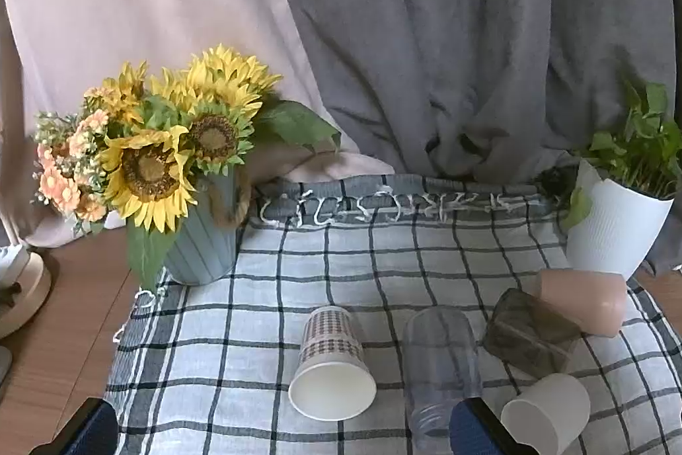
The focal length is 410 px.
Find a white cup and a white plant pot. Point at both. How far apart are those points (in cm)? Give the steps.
White cup: pixel (333, 387), depth ≈ 32.8 cm
White plant pot: pixel (623, 223), depth ≈ 34.5 cm
Difference across the image ≈ 38.8 cm
Depth difference = 34.5 − 32.8 = 1.7 cm
Straight-line distance = √(difference across the image² + depth difference²) = √(38.8² + 1.7²) = 38.8 cm
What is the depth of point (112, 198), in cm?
32.8
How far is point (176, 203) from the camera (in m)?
0.336
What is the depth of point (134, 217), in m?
0.353
